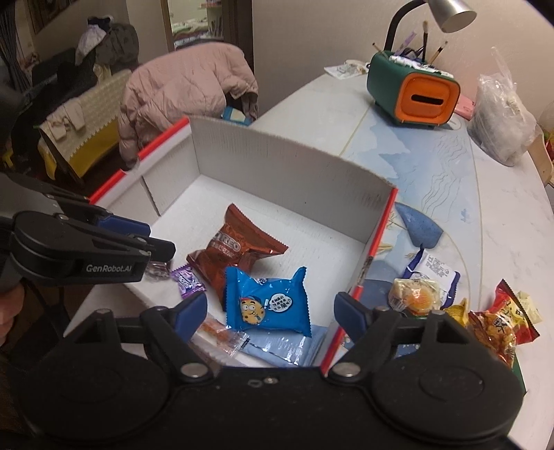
Question: depth from camera for the pale blue wrapper @ (x=287, y=347)
Answer: 234 mm

Question: the depth at point (x=268, y=165)?
Answer: 312 mm

Question: Estimate the distance that separates the pale blue wrapper @ (x=287, y=347) and the orange-striped sachet @ (x=221, y=334).
Answer: 68 mm

